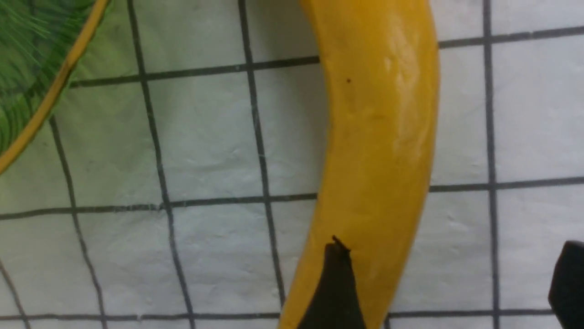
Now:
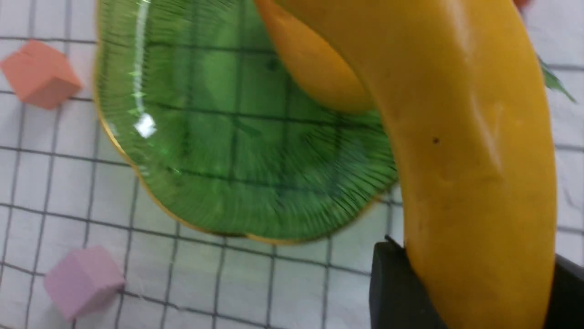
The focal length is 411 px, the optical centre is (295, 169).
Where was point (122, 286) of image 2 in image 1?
out of view
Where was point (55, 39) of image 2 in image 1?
out of view
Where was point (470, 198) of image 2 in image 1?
moved
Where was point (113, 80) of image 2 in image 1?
out of view
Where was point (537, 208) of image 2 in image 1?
moved
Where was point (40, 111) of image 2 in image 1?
out of view
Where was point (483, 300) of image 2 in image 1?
moved
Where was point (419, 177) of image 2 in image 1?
moved
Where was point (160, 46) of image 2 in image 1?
out of view
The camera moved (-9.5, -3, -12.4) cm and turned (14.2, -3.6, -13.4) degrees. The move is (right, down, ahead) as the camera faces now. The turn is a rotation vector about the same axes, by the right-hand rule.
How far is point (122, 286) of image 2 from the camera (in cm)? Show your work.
In image 1: out of view, so can't triangulate
Estimated depth ~ 32.9 cm
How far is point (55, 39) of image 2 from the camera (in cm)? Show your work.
In image 1: out of view, so can't triangulate
Estimated depth ~ 36.7 cm
